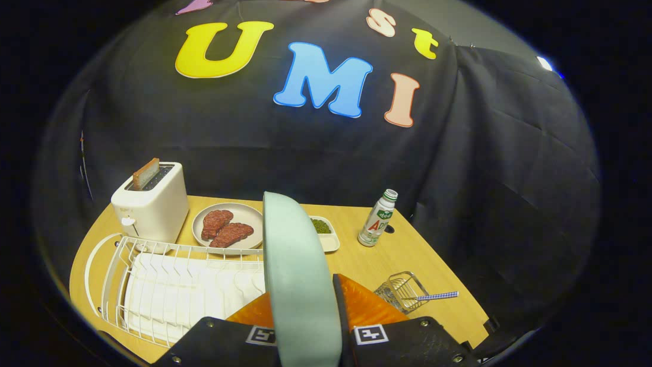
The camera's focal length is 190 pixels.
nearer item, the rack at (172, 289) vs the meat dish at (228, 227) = rack
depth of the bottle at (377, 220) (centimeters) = 51.0
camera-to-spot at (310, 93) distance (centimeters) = 64.1
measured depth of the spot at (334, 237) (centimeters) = 53.4
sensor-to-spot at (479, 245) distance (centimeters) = 68.2
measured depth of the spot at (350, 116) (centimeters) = 74.3
